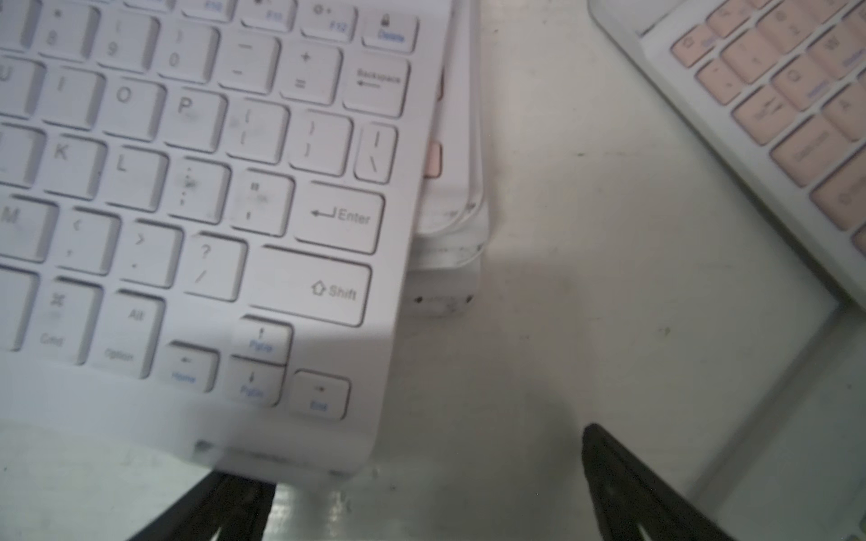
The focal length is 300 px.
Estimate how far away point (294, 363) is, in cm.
8.3
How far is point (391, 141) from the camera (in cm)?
8.7
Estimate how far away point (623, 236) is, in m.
0.109
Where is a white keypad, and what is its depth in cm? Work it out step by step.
Pixel: (194, 198)
Edges: (166, 184), (225, 195)
Size in the image = sqrt((225 - 166)**2 + (195 - 184)**2) = 60 px
Actual size ~ 1.8 cm
Distance from the camera = focal length * actual size / size in the image = 300 * 1.8 / 60 = 9.0 cm
